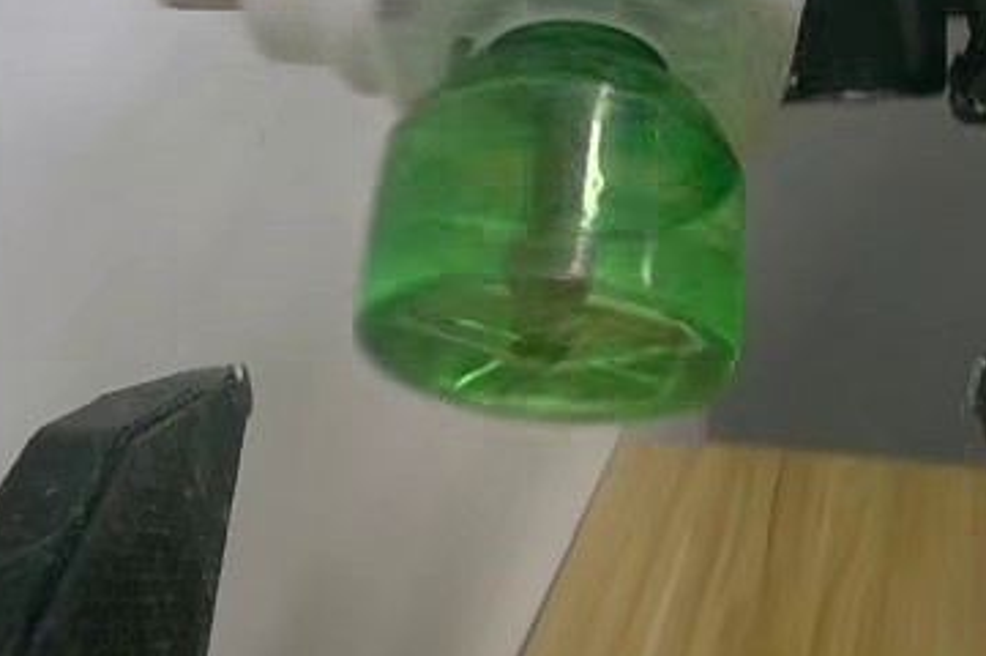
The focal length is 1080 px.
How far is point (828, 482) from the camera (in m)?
0.599
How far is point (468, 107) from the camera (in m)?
0.106
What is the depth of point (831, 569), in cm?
53.6
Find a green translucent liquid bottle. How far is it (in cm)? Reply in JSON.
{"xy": [561, 200], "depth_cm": 10.1}
